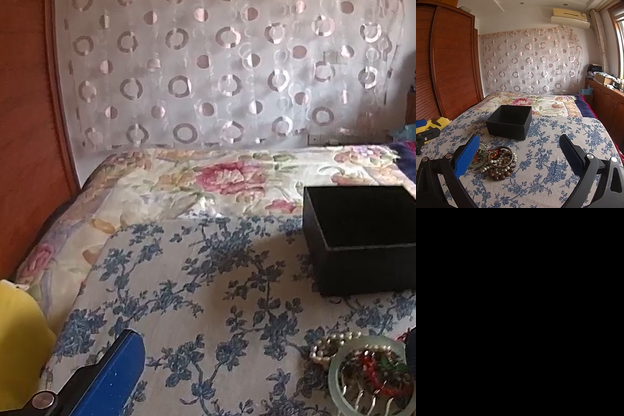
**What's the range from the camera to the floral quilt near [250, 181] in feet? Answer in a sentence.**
The depth of the floral quilt near [250, 181] is 4.0 ft.

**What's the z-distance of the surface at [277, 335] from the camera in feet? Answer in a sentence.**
The z-distance from the camera to the surface at [277, 335] is 0.8 ft.

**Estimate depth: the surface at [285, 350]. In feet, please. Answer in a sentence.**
The distance from the camera to the surface at [285, 350] is 0.8 ft.

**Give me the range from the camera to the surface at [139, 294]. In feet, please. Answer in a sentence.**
The photo places the surface at [139, 294] at a depth of 1.0 ft.

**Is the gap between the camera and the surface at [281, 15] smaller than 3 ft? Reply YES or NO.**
NO.

